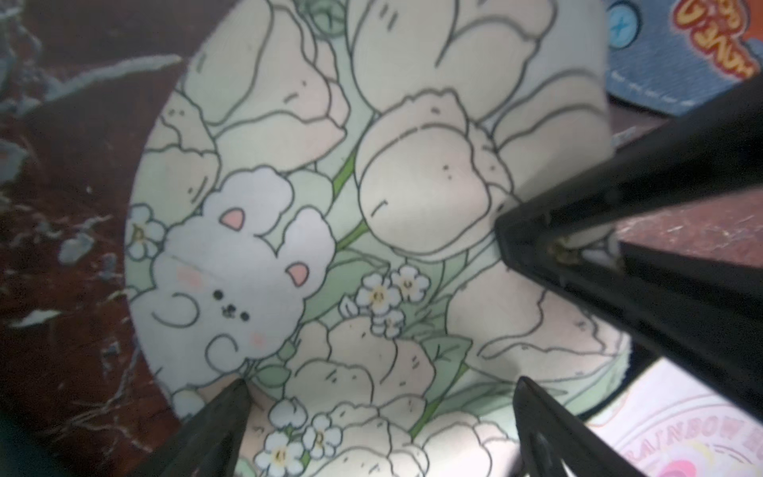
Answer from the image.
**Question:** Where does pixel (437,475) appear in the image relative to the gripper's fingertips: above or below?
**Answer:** Below.

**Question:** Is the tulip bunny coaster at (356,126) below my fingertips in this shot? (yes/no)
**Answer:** No.

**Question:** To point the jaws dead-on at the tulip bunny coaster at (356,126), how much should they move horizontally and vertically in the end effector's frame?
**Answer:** 0.3 in left and 3.1 in up.

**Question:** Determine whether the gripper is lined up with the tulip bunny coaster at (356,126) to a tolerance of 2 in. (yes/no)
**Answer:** No.

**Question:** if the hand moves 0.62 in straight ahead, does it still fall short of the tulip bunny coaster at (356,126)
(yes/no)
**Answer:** Yes.

